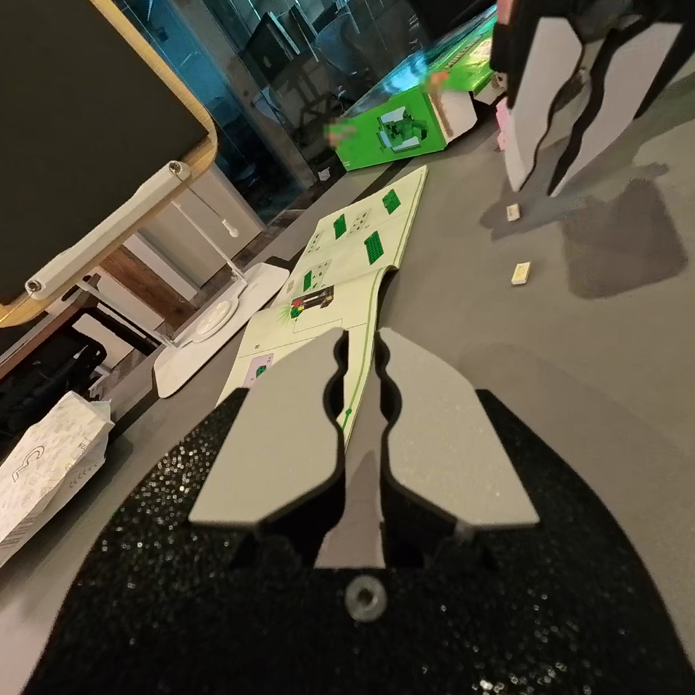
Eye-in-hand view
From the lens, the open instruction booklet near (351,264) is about 37.7 centimeters away.
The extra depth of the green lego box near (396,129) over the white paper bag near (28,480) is 10.4 centimeters.
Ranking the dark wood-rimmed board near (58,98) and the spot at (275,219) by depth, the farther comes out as the spot at (275,219).
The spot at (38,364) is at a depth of 146.0 centimeters.
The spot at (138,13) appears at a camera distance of 307.5 centimeters.
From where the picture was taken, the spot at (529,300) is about 20.6 centimeters away.
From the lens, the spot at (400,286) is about 29.8 centimeters away.
